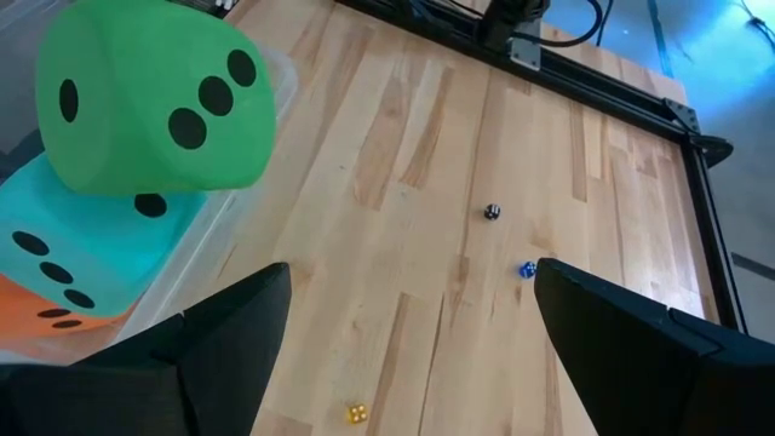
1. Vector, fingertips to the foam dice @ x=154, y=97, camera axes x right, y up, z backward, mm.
[-97, 63, -37]
